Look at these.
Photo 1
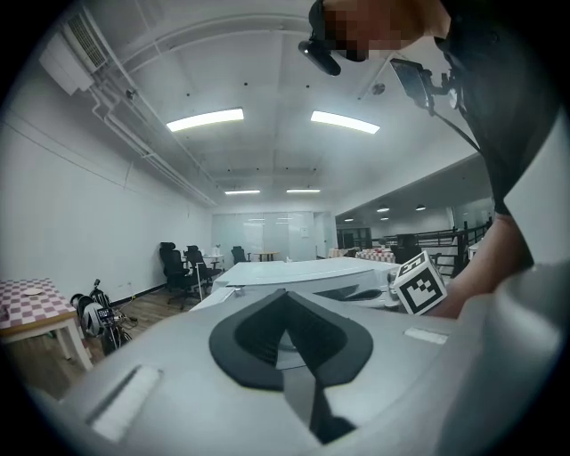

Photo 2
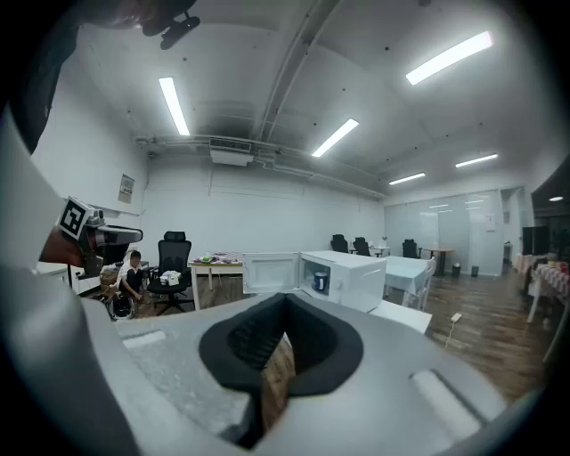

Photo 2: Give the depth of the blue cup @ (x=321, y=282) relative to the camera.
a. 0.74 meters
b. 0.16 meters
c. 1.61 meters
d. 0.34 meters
a. 0.74 meters
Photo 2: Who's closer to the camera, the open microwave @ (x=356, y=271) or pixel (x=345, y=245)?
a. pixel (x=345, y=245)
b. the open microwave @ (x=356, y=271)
b. the open microwave @ (x=356, y=271)
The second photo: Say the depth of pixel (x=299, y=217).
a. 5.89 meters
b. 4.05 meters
b. 4.05 meters
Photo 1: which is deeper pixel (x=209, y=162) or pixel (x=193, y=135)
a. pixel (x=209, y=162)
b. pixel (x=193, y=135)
a. pixel (x=209, y=162)
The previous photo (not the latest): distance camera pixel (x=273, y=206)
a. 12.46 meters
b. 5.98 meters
b. 5.98 meters
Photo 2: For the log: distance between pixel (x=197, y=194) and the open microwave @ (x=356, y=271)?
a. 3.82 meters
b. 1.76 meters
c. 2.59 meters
a. 3.82 meters
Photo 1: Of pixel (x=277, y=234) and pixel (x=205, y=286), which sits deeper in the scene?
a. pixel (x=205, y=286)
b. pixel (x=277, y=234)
b. pixel (x=277, y=234)
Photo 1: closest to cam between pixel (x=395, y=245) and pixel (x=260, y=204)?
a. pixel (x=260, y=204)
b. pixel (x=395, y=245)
b. pixel (x=395, y=245)
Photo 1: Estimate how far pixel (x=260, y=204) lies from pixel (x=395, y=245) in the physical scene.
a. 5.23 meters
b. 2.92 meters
a. 5.23 meters
